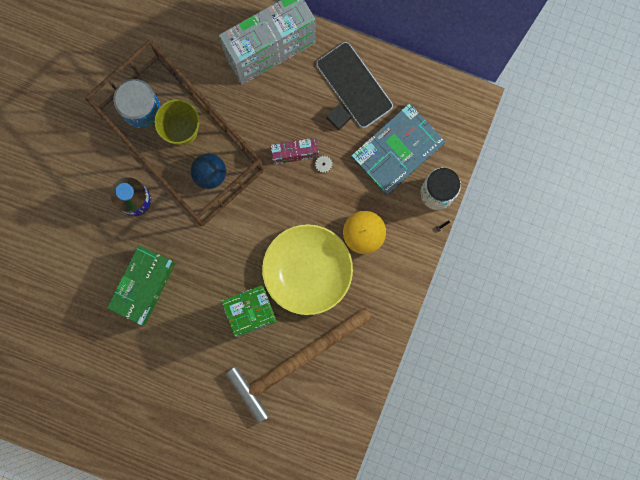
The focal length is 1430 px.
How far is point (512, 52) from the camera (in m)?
3.062
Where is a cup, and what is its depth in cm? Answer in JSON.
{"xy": [177, 122], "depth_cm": 269.4}
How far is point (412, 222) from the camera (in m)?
2.682
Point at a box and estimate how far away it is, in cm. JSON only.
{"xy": [249, 311], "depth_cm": 252.8}
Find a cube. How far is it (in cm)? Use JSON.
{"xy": [338, 117], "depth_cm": 266.5}
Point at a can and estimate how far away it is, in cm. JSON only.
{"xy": [136, 103], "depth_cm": 259.0}
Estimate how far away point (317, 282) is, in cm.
266.9
